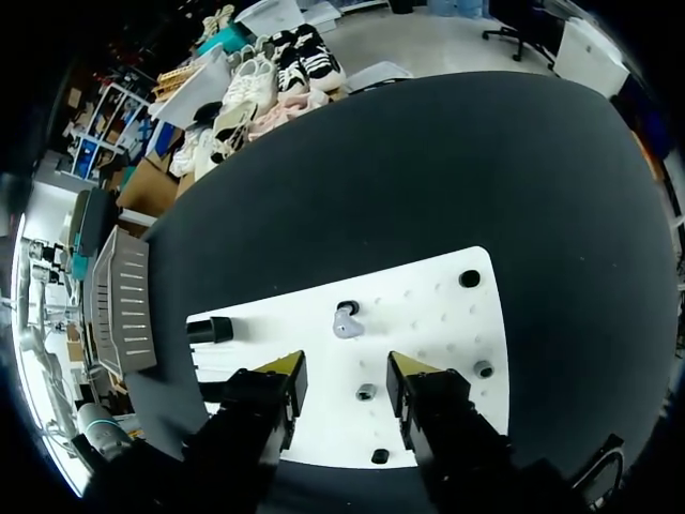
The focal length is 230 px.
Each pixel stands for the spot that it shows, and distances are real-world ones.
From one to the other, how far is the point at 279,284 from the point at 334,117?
0.168 metres

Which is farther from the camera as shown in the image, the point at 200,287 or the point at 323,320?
the point at 200,287

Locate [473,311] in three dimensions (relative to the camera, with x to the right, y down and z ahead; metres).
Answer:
(0.081, 0.027, 0.127)

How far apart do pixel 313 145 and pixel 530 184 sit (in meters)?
0.195

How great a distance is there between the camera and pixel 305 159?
189mm

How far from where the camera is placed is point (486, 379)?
11.7 cm

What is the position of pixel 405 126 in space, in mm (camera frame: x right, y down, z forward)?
(50, -123, 163)

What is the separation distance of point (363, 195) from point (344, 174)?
27 mm

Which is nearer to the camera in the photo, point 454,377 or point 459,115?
point 454,377

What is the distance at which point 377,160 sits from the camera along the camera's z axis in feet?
0.548

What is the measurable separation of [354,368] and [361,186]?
0.136 m

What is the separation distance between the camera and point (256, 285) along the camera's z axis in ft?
0.621

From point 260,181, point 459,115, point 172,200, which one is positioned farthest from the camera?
point 172,200

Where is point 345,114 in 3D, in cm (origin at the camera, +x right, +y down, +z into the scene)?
(-0.2, -15.1, 18.3)

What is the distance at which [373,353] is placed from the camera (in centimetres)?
14.4

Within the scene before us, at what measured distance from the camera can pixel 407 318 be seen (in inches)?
5.50

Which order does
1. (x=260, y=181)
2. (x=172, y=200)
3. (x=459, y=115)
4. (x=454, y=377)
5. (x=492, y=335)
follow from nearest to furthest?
(x=454, y=377)
(x=492, y=335)
(x=459, y=115)
(x=260, y=181)
(x=172, y=200)

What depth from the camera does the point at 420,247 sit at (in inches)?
5.90

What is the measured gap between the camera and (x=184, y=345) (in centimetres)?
22.1

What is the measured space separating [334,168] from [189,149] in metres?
0.791

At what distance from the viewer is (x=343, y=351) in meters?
0.150

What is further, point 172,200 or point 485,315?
point 172,200

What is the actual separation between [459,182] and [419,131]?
0.059m
